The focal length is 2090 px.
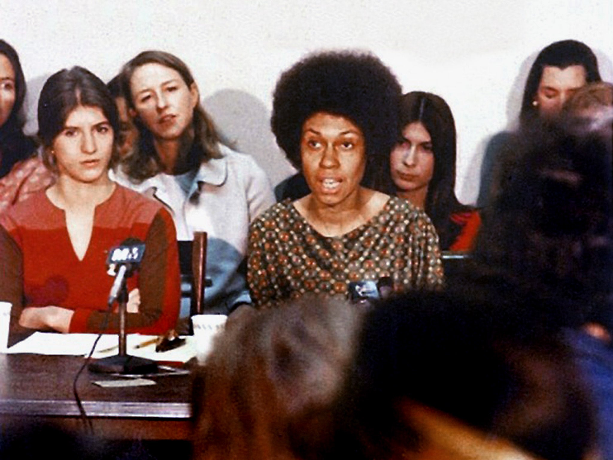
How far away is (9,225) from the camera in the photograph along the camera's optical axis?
6.51 meters

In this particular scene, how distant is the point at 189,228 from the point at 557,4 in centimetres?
129

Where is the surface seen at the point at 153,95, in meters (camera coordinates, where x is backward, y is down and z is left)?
(-6.35, -0.41, 0.47)

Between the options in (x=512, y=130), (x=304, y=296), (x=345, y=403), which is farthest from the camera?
(x=512, y=130)

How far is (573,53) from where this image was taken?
6.14m

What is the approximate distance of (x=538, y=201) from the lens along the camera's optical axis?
3854 millimetres

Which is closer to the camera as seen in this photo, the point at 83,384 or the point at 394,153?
the point at 83,384

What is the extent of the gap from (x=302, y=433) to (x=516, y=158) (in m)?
3.10

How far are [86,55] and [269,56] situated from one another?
57 centimetres

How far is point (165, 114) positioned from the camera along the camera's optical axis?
20.8 feet

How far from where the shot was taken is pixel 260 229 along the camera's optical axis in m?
6.32

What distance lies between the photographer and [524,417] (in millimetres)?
1185

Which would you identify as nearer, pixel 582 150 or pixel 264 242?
pixel 582 150

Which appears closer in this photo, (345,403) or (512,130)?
(345,403)

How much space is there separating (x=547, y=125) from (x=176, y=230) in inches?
72.6

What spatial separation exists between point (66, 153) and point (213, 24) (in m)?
0.60

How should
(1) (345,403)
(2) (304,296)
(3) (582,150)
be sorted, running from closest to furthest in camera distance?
(1) (345,403) < (2) (304,296) < (3) (582,150)

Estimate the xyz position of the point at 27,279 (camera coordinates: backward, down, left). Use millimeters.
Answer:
(-6449, 153, 861)

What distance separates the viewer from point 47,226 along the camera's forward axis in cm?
644

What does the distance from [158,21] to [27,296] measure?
94 centimetres

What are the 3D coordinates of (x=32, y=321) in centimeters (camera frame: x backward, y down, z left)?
(-639, 28, 84)

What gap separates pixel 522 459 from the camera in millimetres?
1171

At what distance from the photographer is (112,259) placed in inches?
236
